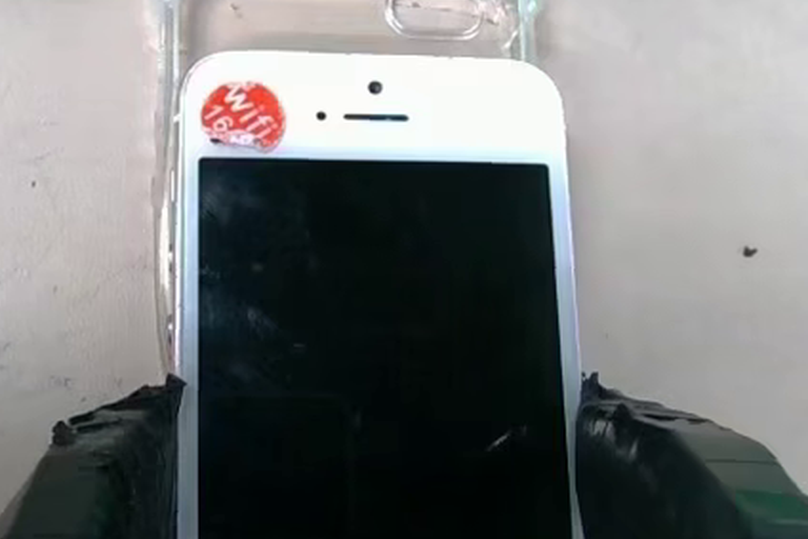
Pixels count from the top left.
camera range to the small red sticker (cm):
11
